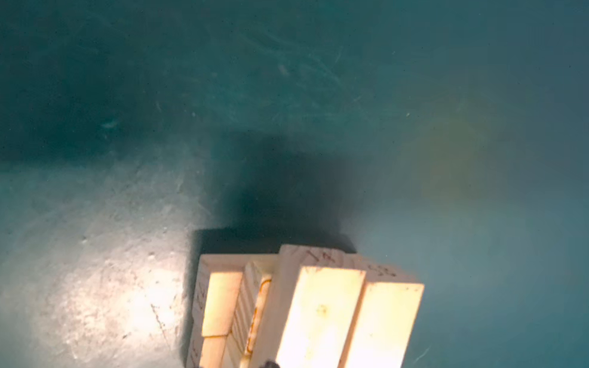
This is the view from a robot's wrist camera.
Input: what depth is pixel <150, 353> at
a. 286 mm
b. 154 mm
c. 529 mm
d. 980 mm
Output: b
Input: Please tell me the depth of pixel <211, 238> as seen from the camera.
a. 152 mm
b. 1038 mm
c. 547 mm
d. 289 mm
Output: a
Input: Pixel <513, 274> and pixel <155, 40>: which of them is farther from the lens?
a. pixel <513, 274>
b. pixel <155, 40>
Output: a
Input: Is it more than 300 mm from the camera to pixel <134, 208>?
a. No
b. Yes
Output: a
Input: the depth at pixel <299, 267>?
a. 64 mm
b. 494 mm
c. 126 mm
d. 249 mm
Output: c
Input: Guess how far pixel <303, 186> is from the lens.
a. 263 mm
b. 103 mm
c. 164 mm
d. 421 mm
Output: c
